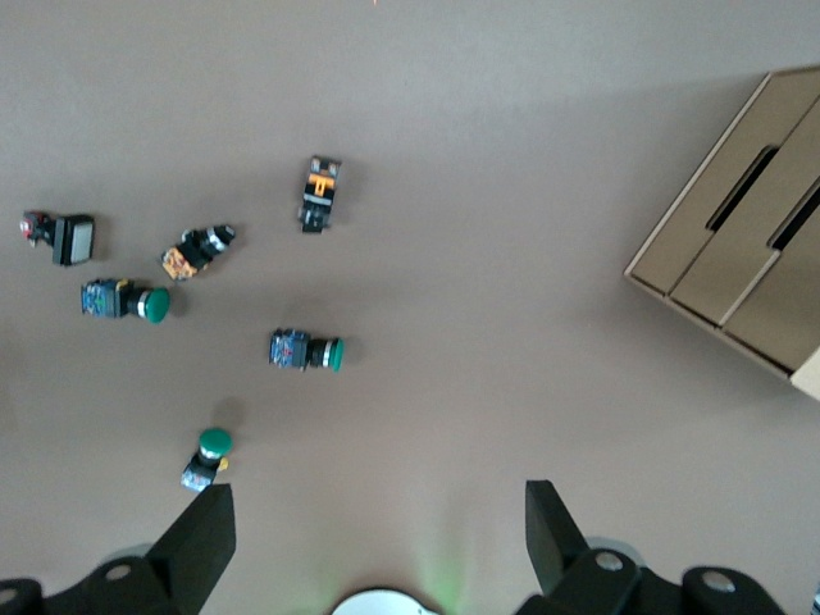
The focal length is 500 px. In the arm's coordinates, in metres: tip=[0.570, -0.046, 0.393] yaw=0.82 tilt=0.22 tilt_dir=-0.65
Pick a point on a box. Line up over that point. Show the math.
Box: pixel (730, 256)
Going straight down, the gripper lands at: (390, 243)
Offset right in the picture ≈ 0.296 m
Offset up in the picture ≈ 0.010 m, ignoring height (the point only appears below the landing spot because of the viewpoint)
Picture right, in the arm's axes = (cos(yaw), sin(yaw)) = (cos(0.82), sin(0.82)) = (0.682, 0.731)
Picture up, in the arm's axes = (-sin(yaw), cos(yaw)) = (-0.731, 0.682)
Move = offset right × picture right + offset up × picture up = 0.296 × (0.682, 0.731) + 0.010 × (-0.731, 0.682) = (0.195, 0.223) m
Target = tip + move = (0.570, -0.046) + (0.195, 0.223) = (0.765, 0.177) m
Length of the move = √(0.195² + 0.223²) = 0.296 m
Already lined up (within 0.02 m)? 0.296 ≥ 0.02, so no
